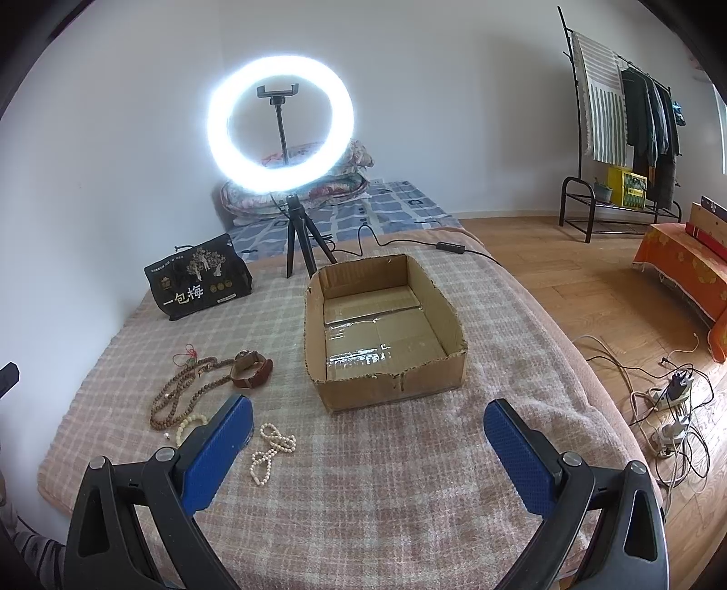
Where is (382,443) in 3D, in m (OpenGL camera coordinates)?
(0.017, -0.130, -0.262)

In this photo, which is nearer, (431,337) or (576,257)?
(431,337)

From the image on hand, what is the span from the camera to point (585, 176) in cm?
133.7

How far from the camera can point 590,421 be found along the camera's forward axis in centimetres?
21.2

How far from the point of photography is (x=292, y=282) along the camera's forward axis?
592mm

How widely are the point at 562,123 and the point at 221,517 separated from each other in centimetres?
252.0

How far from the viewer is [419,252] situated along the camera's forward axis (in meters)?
0.62

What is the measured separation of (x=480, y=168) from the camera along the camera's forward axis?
157.7 centimetres

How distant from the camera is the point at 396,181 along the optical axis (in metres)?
1.63

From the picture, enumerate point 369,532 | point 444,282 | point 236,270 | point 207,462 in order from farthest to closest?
1. point 236,270
2. point 444,282
3. point 369,532
4. point 207,462

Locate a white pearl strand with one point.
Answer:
(270,447)

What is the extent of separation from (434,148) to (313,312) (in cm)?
162.1

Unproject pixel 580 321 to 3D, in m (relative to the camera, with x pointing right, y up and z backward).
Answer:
(0.782, -0.021, -0.796)

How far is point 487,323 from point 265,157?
124.7cm

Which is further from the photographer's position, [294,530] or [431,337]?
[431,337]

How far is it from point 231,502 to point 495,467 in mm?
267

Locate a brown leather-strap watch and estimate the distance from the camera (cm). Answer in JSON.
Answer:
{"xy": [251, 368], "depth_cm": 38.0}

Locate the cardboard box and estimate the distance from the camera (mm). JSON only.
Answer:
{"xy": [390, 385], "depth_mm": 268}

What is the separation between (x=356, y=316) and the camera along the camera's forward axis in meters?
0.43

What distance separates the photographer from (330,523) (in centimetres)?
19.8
